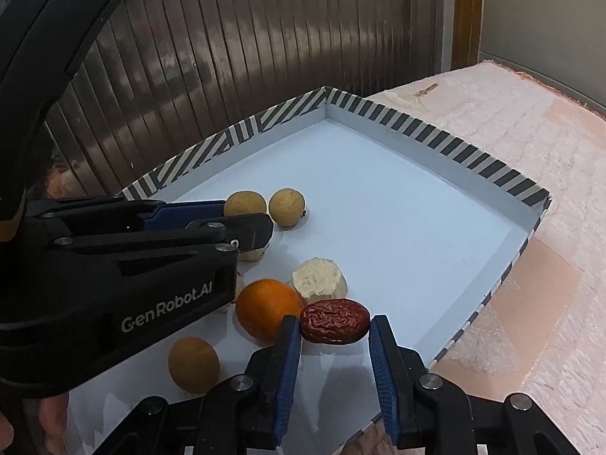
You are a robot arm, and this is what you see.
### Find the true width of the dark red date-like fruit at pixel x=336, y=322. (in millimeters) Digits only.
19

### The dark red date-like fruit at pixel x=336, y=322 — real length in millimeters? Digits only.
28

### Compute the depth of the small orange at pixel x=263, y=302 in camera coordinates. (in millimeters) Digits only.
130

